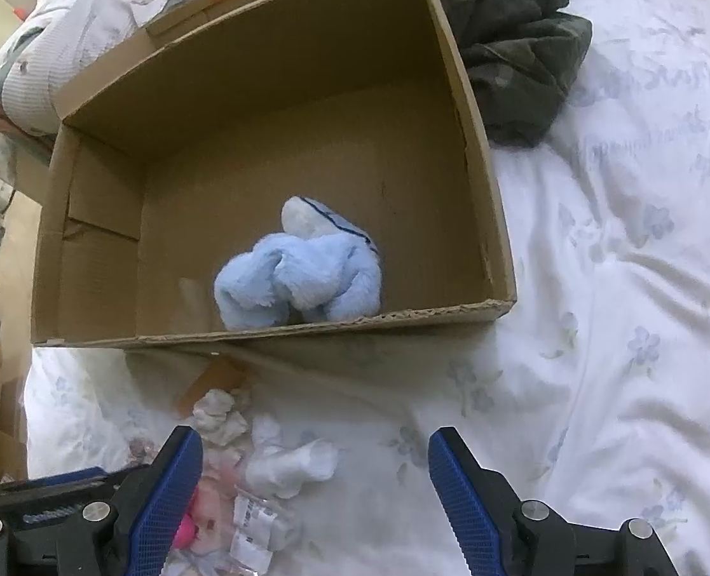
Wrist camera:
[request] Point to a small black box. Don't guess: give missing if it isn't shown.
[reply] missing
[request] Can you see the white cloth?
[reply] yep
[request] Locate the white flowered sheet with one point. Don't guess: give missing if it isn't shown.
[reply] column 639, row 306
